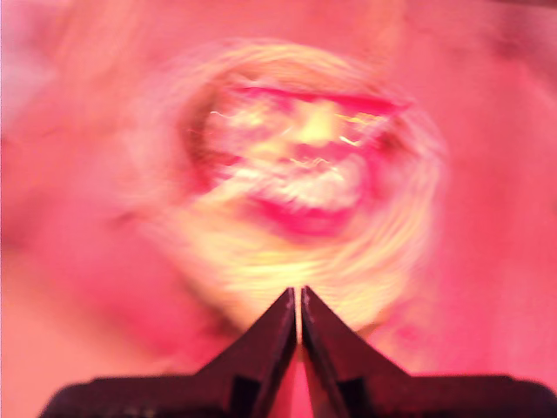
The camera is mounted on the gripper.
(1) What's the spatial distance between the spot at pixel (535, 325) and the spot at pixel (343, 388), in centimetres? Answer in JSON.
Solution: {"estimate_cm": 30}
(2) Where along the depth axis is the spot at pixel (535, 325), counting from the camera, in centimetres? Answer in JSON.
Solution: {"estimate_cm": 30}
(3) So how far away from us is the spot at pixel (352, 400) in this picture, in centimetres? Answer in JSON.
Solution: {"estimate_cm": 7}
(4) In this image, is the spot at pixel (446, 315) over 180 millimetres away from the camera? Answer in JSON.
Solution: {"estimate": true}
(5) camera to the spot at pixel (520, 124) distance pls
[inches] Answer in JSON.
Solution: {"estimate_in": 16}
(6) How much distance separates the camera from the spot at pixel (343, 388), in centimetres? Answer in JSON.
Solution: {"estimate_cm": 7}
